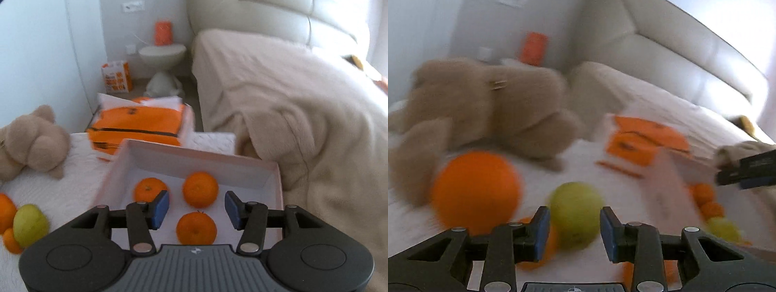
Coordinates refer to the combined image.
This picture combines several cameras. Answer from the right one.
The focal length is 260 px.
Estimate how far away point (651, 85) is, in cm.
155.3
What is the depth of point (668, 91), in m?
1.638
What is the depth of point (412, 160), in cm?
20.4
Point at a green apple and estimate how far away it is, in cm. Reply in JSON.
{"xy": [576, 216], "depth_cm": 21.8}
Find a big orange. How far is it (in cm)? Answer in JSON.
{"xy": [476, 188], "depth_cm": 18.3}
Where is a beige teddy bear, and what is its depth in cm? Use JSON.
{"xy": [490, 108], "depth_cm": 27.4}
